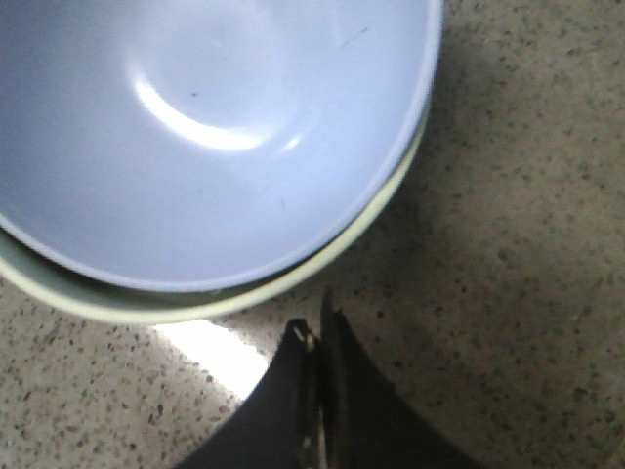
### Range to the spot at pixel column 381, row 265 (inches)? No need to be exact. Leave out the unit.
6

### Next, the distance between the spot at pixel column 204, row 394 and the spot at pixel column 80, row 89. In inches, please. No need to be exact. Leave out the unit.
4

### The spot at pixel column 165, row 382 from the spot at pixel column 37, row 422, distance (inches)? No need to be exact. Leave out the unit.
2

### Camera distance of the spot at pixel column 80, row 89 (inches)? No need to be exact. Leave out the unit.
6

